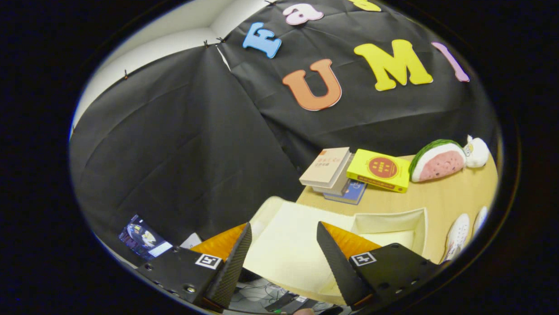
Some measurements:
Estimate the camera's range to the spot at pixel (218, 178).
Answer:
81.9 cm
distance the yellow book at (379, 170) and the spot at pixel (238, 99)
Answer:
91.1 cm
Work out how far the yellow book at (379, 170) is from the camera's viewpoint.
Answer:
48.6 cm
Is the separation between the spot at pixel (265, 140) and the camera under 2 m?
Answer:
yes
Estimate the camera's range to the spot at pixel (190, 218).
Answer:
71.2 cm
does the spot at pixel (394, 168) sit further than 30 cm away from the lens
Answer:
yes
